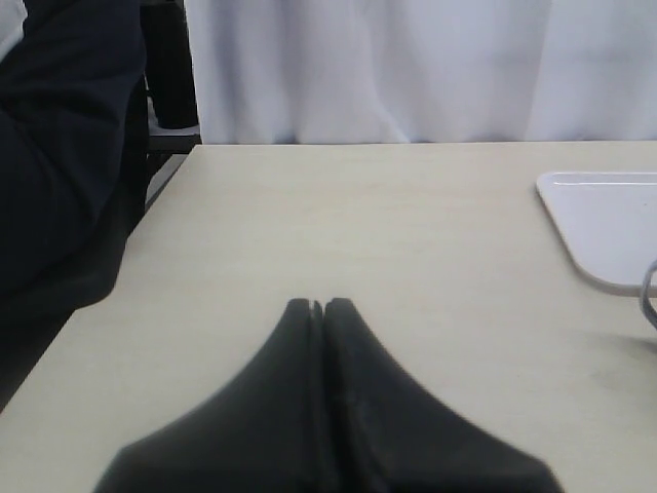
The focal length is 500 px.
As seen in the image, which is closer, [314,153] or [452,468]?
[452,468]

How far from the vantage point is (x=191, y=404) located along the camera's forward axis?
33.3 centimetres

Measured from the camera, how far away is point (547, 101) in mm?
621

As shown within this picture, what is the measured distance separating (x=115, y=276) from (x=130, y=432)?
166mm

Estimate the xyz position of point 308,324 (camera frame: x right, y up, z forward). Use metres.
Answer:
(-0.004, -0.020, 0.100)

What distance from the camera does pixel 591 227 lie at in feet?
1.567

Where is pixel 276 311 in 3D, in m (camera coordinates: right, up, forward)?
(-0.040, -0.070, 0.404)

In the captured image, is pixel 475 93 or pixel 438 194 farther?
pixel 475 93

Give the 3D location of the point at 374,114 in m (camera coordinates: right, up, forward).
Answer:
(0.061, 0.140, 0.646)

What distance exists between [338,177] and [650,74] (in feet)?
1.255

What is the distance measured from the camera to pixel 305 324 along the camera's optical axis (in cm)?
10.0

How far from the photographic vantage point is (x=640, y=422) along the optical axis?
30.6 cm

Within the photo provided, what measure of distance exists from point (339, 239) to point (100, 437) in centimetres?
25.6

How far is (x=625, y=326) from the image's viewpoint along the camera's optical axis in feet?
1.225

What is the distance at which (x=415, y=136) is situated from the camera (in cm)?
66.0

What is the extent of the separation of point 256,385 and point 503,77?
610mm

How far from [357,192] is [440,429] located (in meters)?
0.500

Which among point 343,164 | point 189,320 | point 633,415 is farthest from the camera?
point 343,164

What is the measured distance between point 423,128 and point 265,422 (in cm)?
62.1

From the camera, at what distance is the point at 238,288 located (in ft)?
1.413

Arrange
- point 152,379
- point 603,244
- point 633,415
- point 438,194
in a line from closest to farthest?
1. point 633,415
2. point 152,379
3. point 603,244
4. point 438,194

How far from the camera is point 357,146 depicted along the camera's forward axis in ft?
2.188

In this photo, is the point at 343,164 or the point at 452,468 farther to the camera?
the point at 343,164
